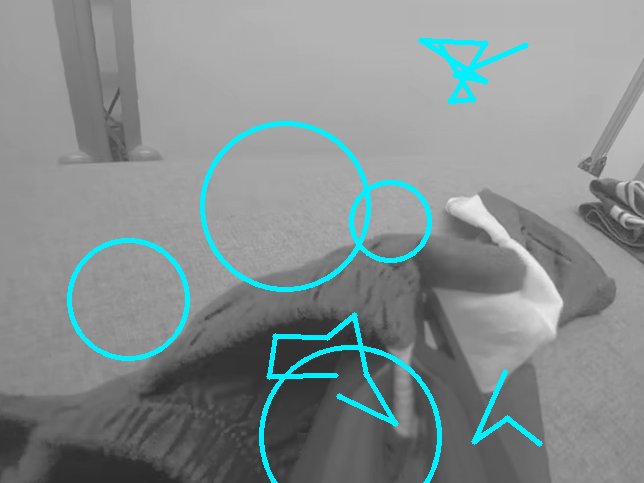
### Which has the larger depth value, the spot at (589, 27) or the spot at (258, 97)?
I think the spot at (589, 27).

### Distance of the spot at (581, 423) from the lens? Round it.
Its depth is about 17 centimetres.

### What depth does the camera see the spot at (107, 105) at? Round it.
I'd say 56 centimetres.

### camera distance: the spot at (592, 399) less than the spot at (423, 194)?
Yes

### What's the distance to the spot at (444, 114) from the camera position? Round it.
Looks like 73 centimetres.

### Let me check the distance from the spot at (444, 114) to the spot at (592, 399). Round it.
I'd say 63 centimetres.

